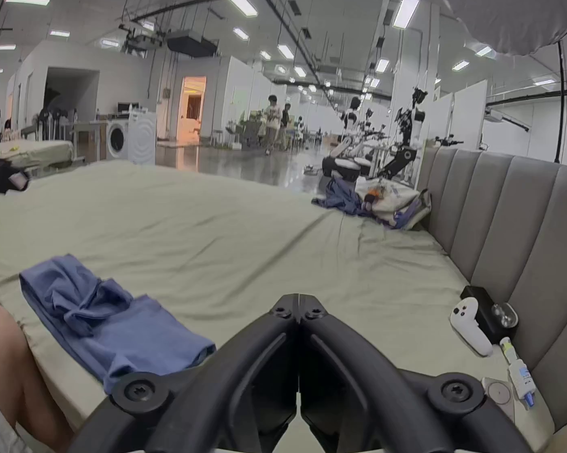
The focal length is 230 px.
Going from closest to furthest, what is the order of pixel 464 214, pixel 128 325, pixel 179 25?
pixel 128 325, pixel 464 214, pixel 179 25

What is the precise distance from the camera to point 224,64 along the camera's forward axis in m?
5.955

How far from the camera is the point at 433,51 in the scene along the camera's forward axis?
3.950 meters

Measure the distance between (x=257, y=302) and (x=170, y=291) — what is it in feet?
0.516

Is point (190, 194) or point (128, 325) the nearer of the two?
point (128, 325)

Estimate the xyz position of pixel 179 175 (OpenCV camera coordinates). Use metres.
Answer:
(-0.560, -0.258, 1.132)

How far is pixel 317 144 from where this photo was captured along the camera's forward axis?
6728 millimetres

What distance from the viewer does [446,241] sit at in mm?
643

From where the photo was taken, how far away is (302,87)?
6.528m

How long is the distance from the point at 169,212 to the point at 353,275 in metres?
0.583

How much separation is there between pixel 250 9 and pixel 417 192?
17.728ft

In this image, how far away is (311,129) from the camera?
6750 mm

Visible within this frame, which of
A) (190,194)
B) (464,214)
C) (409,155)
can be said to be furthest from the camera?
(409,155)

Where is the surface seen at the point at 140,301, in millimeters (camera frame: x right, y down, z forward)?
(-240, 131, 330)

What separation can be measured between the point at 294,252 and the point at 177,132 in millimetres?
7711

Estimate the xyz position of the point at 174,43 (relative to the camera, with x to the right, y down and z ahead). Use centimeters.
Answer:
(-351.9, -549.5, 503.7)

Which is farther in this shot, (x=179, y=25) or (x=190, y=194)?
(x=179, y=25)

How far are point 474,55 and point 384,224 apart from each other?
8.056 metres

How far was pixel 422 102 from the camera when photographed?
2.062 m

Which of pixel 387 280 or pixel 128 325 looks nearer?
pixel 128 325

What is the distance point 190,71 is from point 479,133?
810.5 cm

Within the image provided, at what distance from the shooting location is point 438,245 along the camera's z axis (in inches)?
26.12

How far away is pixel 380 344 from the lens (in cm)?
32.1
